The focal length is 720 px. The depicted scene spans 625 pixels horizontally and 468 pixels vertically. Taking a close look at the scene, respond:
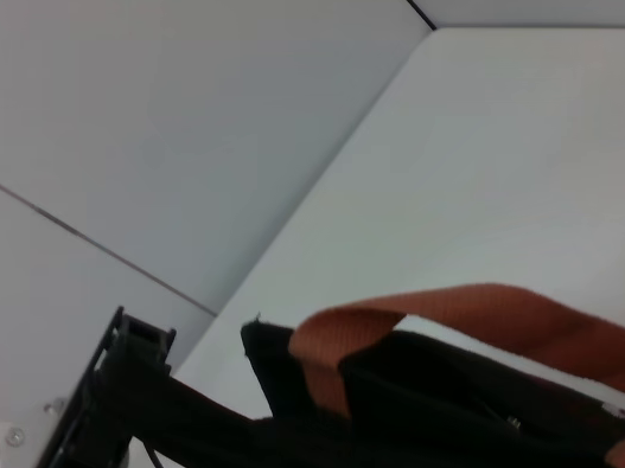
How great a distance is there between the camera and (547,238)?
48.0 cm

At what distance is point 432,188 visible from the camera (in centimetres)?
60.9

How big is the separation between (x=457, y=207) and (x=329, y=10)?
291 mm

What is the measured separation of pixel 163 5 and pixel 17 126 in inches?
6.78

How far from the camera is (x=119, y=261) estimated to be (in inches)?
28.62

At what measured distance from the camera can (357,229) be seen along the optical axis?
65.9 cm

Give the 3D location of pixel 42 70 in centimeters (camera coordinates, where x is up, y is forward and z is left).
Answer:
(14.5, 65.7, 23.9)

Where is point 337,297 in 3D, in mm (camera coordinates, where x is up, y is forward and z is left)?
(-56, 622, -22)

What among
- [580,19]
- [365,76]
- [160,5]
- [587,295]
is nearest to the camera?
[587,295]

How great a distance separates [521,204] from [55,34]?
0.430 m

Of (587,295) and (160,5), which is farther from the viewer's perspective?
(160,5)

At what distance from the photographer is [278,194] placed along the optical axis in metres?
0.777

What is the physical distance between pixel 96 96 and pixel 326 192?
23.7 centimetres

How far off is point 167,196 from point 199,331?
6.06 inches

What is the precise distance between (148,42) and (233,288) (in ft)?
0.873

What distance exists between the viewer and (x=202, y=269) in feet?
2.508

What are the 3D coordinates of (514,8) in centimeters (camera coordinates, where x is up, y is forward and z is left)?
(20.1, 64.2, -18.0)

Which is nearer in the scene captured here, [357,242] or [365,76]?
[357,242]

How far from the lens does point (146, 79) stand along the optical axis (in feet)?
2.278

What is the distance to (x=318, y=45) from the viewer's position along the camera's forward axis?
0.752 m

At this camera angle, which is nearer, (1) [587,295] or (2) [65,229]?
(1) [587,295]

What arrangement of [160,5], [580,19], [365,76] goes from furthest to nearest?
[365,76] > [160,5] > [580,19]

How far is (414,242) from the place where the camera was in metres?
0.586
